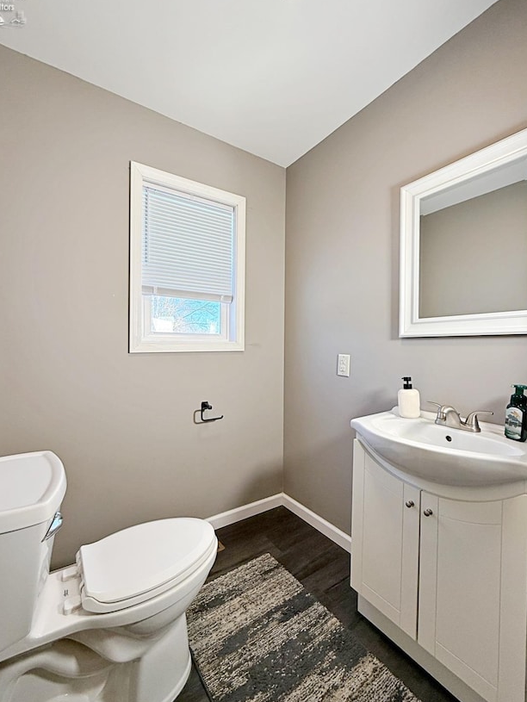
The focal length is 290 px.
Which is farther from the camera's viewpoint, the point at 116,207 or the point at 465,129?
the point at 116,207

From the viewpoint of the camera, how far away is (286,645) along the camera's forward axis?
114cm

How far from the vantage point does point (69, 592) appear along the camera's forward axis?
3.00 feet

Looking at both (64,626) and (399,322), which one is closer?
(64,626)

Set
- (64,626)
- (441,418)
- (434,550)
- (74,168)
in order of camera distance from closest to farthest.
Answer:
(64,626) < (434,550) < (441,418) < (74,168)

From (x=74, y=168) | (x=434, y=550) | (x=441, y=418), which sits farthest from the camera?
(x=74, y=168)

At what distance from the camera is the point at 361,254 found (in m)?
1.62

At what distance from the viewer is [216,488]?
1.87 m

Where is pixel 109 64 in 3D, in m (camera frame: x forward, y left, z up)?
(1.35, 0.71, 1.31)

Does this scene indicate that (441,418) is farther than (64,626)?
Yes

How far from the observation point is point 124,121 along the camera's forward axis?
1532mm

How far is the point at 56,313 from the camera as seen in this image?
1354 millimetres

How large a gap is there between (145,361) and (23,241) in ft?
2.46

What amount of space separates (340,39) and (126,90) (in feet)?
3.43

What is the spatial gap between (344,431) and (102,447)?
132cm

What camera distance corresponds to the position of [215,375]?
1848 mm

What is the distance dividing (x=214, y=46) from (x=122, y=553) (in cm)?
208

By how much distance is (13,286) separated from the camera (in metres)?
1.26

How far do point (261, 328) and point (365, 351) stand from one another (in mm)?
748

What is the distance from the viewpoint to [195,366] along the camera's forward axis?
1.77 metres

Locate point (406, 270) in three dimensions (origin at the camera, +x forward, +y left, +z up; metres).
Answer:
(1.39, -0.68, 0.38)

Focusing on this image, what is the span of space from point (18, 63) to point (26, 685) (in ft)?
7.53

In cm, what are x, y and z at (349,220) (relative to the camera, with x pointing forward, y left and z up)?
(169, -49, 75)
